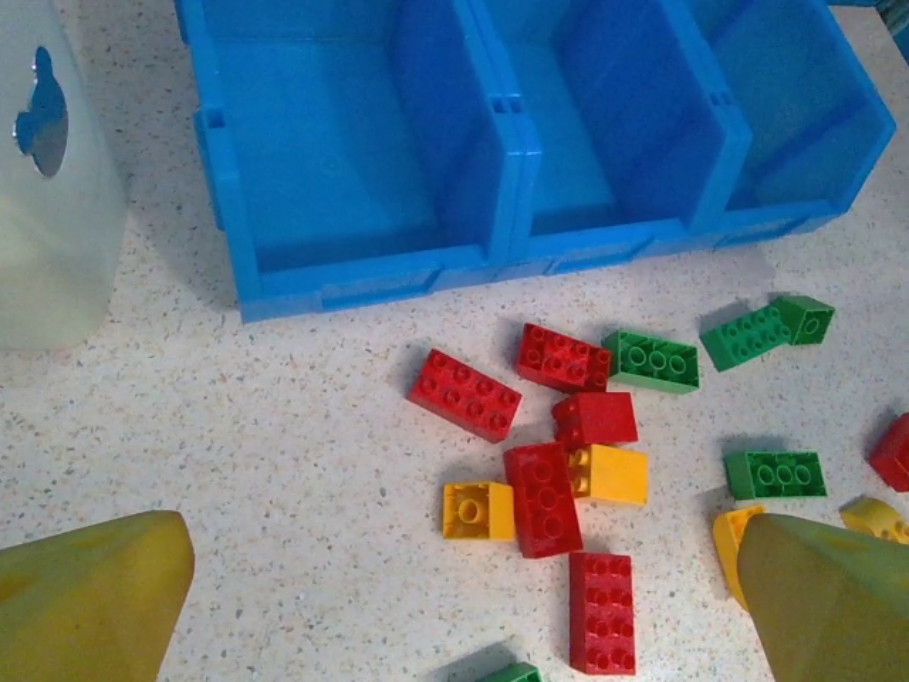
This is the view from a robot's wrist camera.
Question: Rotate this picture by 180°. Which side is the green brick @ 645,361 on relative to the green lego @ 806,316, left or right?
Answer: right

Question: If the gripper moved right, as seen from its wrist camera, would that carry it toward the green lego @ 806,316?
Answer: yes

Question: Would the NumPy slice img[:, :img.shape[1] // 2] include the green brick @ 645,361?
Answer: no

